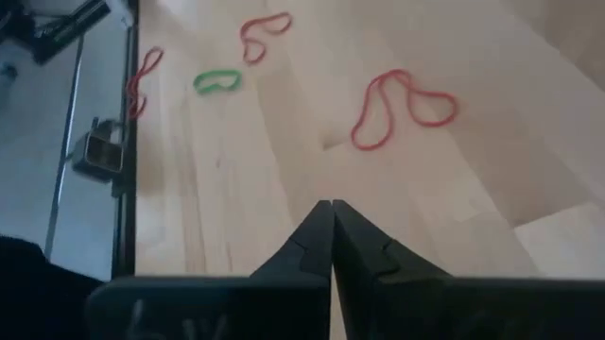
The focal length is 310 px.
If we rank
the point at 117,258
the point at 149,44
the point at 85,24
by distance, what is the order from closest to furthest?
1. the point at 117,258
2. the point at 149,44
3. the point at 85,24

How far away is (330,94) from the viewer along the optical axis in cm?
29.7

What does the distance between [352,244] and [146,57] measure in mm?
521

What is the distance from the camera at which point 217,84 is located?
0.378 metres

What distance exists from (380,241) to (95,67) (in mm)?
647

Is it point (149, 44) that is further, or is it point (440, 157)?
point (149, 44)

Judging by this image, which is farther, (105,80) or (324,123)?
(105,80)

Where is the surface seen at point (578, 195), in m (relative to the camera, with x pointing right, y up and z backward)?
(0.167, -0.017, -0.184)

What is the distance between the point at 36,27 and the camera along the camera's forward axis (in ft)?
1.988

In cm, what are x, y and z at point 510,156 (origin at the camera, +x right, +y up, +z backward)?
(14.3, 0.8, -20.8)

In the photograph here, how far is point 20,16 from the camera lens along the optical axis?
1.925 feet

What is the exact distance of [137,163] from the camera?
386mm

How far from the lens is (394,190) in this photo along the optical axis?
0.234 m

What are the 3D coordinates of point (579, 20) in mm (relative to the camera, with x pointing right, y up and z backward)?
(205, 108, -225)

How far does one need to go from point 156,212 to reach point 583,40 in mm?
404

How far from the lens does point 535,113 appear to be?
212 mm

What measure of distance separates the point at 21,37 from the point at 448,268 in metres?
0.812

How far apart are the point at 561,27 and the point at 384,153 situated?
0.159 metres

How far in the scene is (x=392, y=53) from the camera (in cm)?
28.5

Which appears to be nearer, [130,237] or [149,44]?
[130,237]

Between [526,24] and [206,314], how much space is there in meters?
0.309

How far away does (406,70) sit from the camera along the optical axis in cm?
27.1

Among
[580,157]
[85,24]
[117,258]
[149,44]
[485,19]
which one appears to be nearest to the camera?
[580,157]
